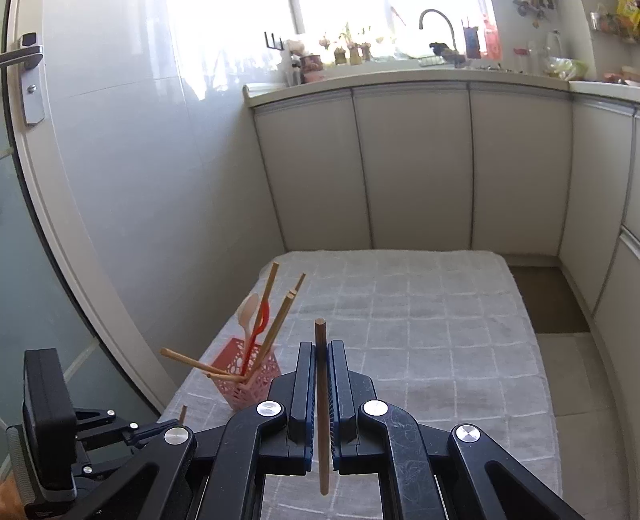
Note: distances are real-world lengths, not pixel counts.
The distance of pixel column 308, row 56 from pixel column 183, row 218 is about 1.107 m.
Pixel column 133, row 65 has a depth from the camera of 0.486 m.
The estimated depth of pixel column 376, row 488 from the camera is 0.272 m.
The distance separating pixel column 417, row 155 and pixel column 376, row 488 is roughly 0.930 m.
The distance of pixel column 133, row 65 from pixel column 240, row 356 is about 0.711 m.
